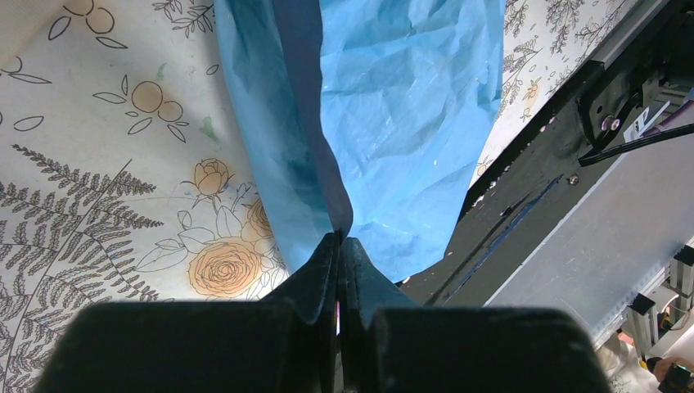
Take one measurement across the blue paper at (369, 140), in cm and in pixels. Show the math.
Actual size ≈ 11.6 cm
Endpoints: (244, 140), (485, 140)
Apparent size = 485 − 244 = 241 px
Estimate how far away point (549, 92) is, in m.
0.256
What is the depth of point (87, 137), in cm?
14.0
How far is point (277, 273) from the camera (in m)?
0.216
